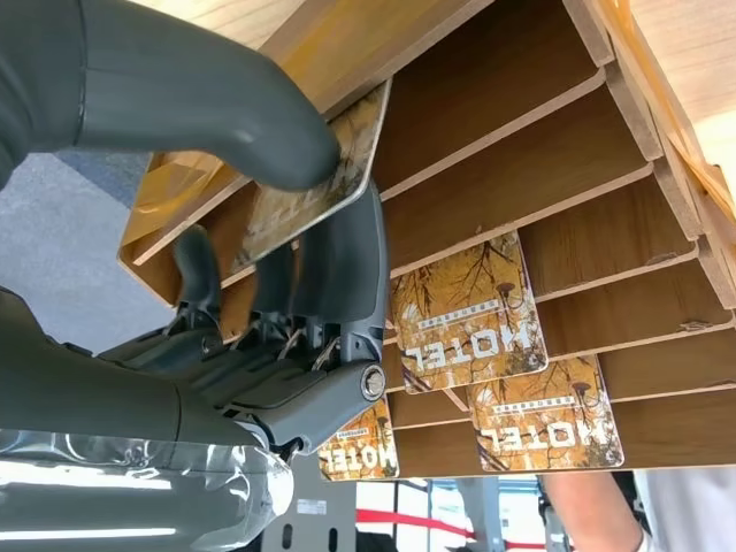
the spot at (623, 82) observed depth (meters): 0.104
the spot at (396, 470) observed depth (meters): 0.219
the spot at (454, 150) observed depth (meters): 0.127
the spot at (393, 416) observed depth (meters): 0.230
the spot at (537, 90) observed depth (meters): 0.116
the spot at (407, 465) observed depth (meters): 0.236
